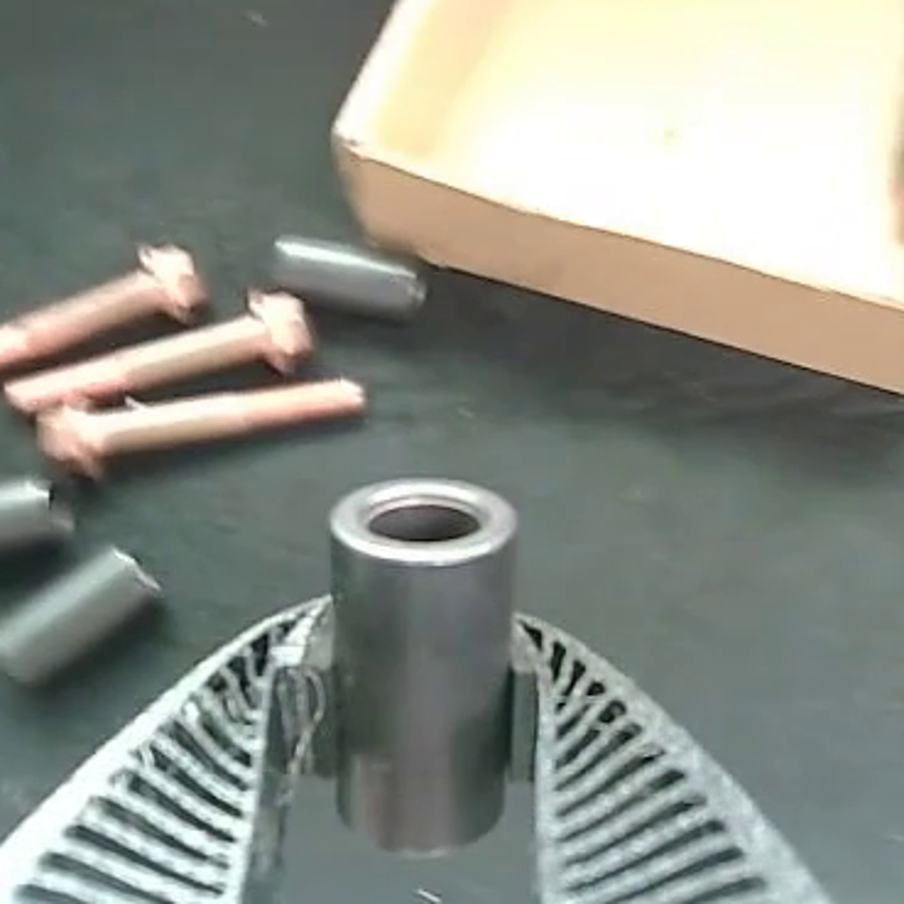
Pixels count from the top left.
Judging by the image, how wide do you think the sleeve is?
About 19mm.
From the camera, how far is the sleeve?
The depth is 111mm.
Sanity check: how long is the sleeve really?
Roughly 41mm.
